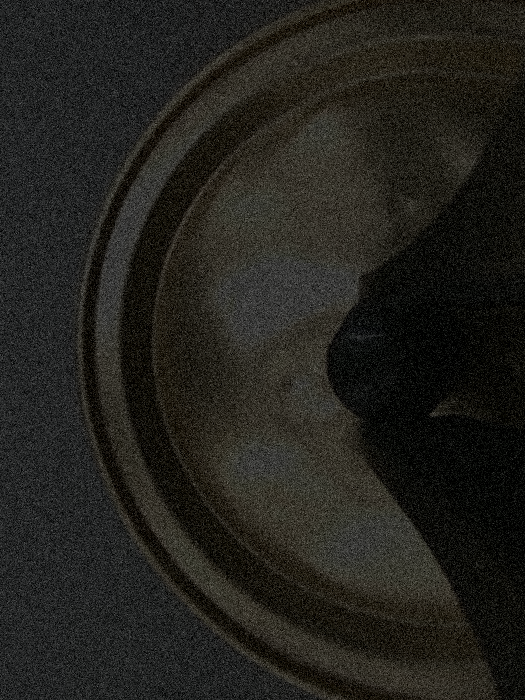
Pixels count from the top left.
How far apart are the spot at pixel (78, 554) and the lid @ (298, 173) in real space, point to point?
31.4 cm
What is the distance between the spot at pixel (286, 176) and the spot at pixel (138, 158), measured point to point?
4.0 cm
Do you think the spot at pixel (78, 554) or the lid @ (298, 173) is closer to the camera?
the lid @ (298, 173)
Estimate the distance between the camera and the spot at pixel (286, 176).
15.4 cm
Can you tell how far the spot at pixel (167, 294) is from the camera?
16.6 cm
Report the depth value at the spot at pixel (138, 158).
15.3 cm
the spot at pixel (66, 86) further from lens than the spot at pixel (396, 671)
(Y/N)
Y
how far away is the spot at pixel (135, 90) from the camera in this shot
44.9 cm
